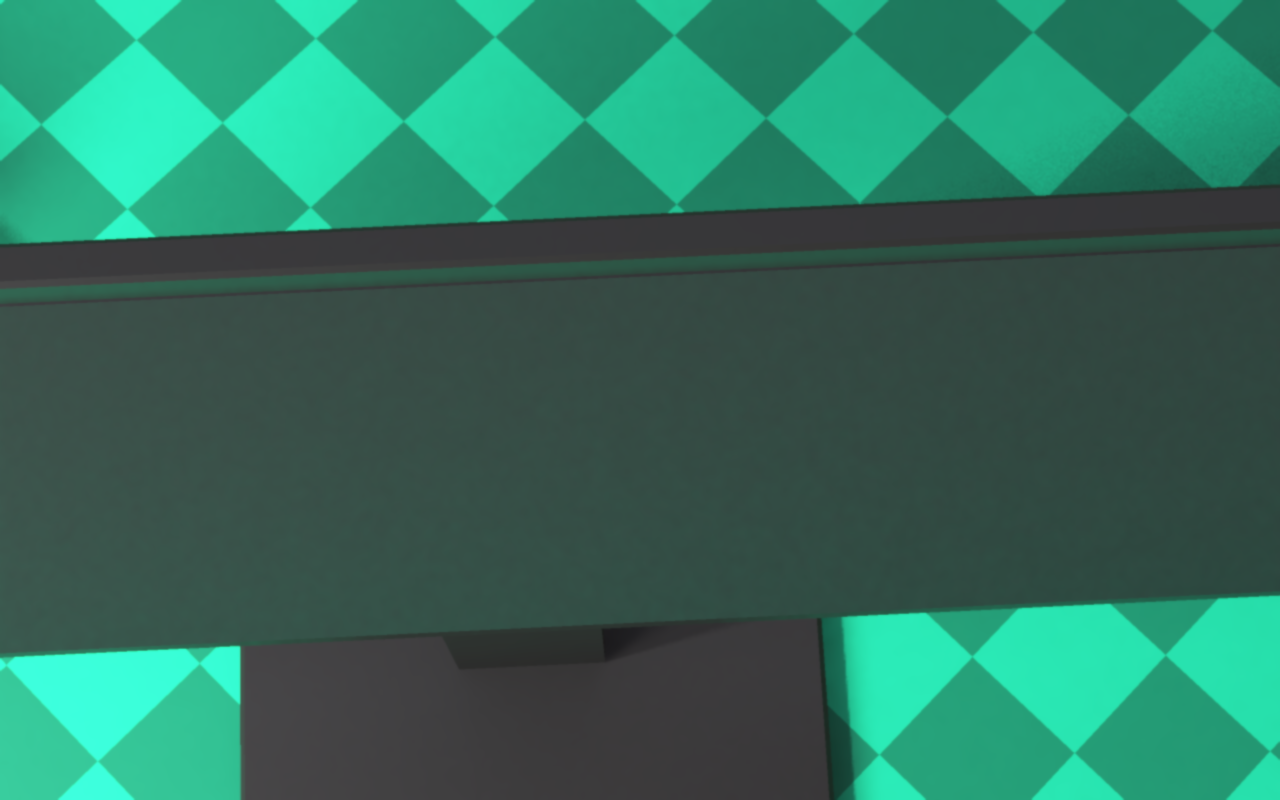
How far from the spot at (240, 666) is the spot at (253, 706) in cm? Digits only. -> 1.6
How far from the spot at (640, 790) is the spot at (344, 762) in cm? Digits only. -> 11.0
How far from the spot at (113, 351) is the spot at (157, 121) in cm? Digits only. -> 53.3
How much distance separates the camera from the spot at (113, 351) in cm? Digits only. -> 42.6
